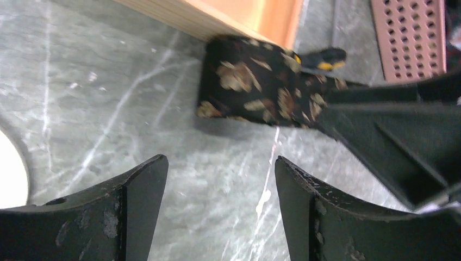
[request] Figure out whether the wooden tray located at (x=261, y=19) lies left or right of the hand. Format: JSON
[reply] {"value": "right"}
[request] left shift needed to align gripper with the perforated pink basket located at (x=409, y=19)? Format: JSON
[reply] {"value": false}
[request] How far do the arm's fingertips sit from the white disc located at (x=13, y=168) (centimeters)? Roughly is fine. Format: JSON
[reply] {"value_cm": 13}
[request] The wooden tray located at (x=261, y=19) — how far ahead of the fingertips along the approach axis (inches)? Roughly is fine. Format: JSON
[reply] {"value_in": 6}
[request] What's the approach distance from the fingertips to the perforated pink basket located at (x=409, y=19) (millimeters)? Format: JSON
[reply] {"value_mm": 246}
